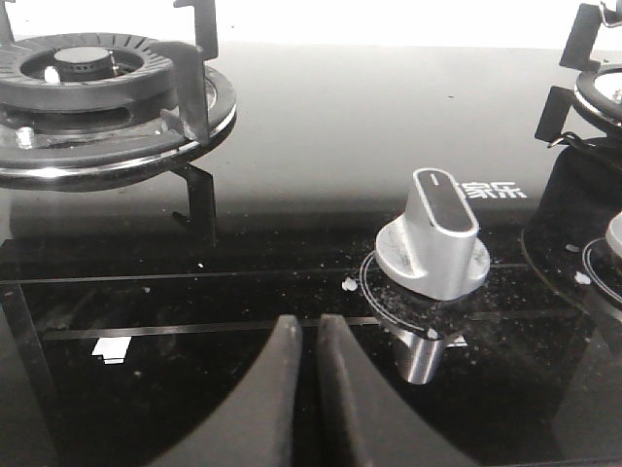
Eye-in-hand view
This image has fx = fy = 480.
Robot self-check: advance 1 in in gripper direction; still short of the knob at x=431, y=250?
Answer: Yes.
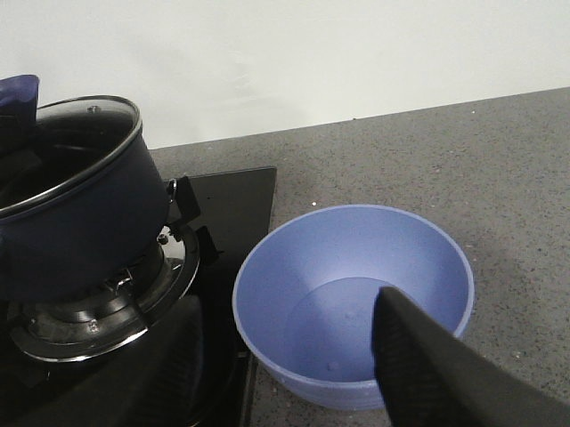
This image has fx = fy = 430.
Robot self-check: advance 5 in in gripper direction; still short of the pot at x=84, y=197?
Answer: Yes.
